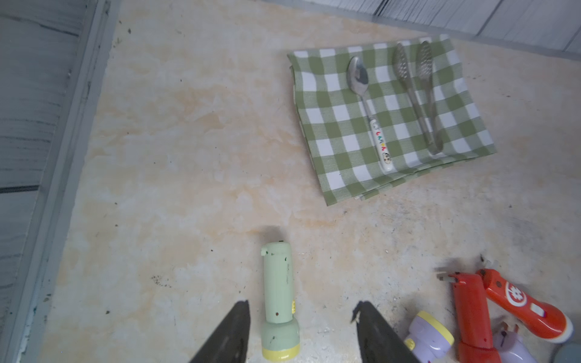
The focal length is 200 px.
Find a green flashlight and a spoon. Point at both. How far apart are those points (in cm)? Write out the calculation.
Green flashlight: pixel (281, 347), depth ≈ 22.4 cm
Spoon: pixel (358, 80), depth ≈ 32.2 cm
Difference across the image ≈ 34.6 cm
Depth difference = 32.2 - 22.4 = 9.8 cm
Distance = sqrt(difference across the image^2 + depth difference^2) = sqrt(34.6^2 + 9.8^2) = 36.0 cm
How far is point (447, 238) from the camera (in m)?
0.321
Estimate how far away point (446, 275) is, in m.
0.309
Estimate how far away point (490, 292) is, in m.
0.290
